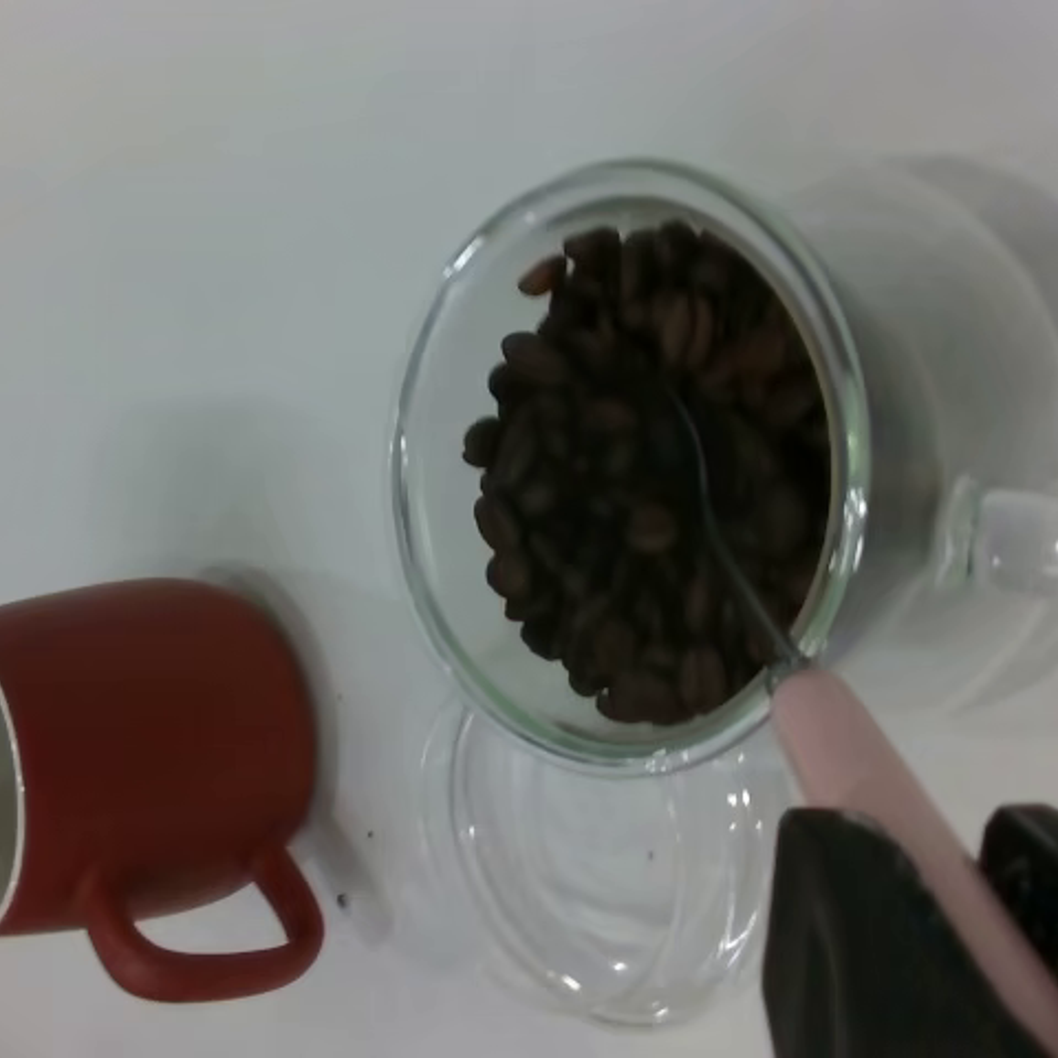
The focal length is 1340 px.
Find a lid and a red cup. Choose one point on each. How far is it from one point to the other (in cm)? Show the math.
Lid: at (618, 891), depth ≈ 29.5 cm
Red cup: at (109, 754), depth ≈ 32.1 cm
Offset across the image ≈ 12.0 cm
Depth offset = 32.1 - 29.5 = 2.6 cm
Total distance = √(offset across the image² + depth offset²) = √(12.0² + 2.6²) = 12.3 cm
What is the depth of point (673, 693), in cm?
20.4
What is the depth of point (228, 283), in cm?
38.9
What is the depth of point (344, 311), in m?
0.35
